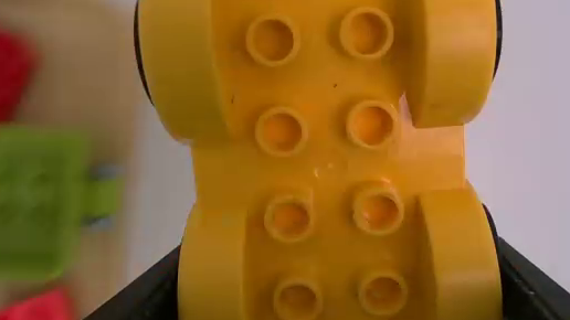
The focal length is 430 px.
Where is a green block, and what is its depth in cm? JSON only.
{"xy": [24, 198], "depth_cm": 19.5}
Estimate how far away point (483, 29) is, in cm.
6.6
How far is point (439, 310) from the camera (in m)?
0.070
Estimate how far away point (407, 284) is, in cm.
7.8
